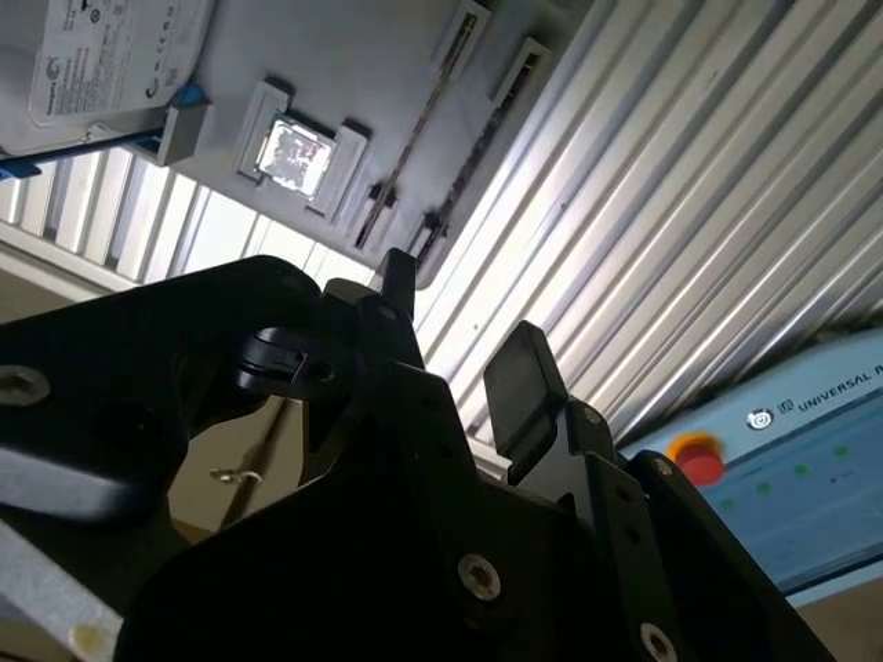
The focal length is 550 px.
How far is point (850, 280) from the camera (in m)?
0.351
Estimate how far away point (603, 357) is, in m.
0.382
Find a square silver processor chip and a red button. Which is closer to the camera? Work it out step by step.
Square silver processor chip: at (295, 157), depth ≈ 30.6 cm
Red button: at (700, 462), depth ≈ 36.3 cm
Depths: 30.6 < 36.3
Closer to the camera: square silver processor chip
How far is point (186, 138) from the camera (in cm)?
29.8
